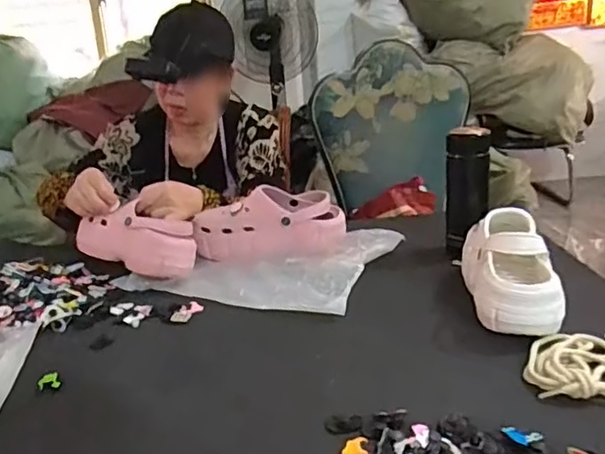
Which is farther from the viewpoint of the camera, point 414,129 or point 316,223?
point 414,129

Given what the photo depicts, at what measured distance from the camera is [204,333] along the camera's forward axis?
72.6 centimetres

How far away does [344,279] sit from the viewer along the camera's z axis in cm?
79.8

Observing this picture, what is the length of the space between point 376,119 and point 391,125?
0.05 metres

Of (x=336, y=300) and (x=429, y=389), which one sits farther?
(x=336, y=300)

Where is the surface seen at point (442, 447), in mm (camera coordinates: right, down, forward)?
(117, 184, 488)

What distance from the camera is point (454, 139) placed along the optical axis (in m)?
0.89

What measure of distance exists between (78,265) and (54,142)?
6.087 ft

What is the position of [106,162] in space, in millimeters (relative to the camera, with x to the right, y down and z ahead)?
(-426, -140, 1229)

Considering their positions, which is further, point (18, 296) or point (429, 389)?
point (18, 296)

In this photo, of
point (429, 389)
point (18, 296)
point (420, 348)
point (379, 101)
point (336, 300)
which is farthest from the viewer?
point (379, 101)

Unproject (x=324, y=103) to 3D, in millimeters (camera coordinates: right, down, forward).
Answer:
(61, -342, 1599)

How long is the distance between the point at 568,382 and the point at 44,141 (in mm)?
2580

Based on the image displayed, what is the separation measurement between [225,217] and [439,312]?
1.265 ft

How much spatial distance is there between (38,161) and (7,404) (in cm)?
222.9

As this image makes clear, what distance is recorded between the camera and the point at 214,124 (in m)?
1.26

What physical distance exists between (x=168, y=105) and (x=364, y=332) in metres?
0.71

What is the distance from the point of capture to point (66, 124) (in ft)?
8.69

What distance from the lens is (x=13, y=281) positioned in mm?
893

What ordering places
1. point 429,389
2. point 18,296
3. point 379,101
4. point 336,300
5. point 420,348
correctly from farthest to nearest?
point 379,101
point 18,296
point 336,300
point 420,348
point 429,389

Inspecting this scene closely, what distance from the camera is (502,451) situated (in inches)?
19.47

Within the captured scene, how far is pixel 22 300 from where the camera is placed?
2.770 feet

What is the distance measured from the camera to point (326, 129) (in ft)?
5.30
